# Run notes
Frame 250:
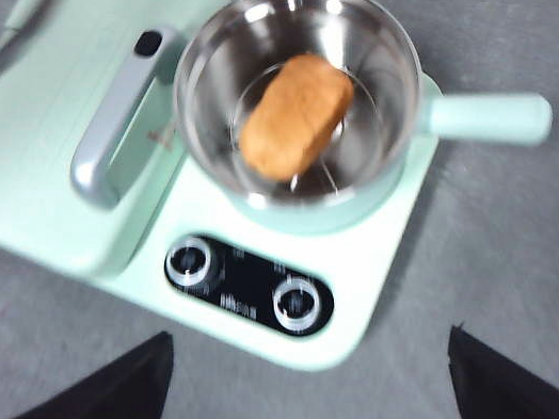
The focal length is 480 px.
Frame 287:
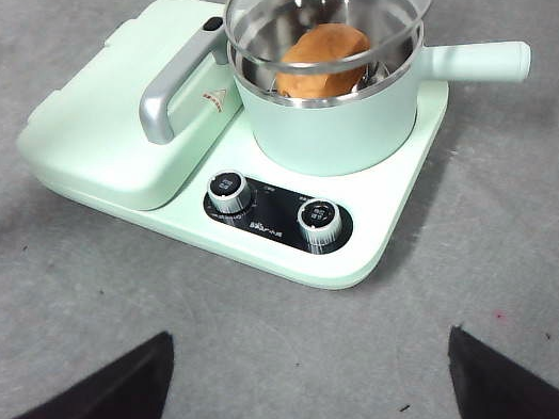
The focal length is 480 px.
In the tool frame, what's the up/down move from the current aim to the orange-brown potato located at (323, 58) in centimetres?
6.2 centimeters up

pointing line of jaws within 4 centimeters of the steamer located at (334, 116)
Yes

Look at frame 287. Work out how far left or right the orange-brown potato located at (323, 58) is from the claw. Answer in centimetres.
1.0 centimeters to the right

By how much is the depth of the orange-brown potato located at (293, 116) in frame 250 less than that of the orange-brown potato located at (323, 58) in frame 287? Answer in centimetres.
7.3 centimeters

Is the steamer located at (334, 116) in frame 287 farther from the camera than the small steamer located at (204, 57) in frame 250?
Yes

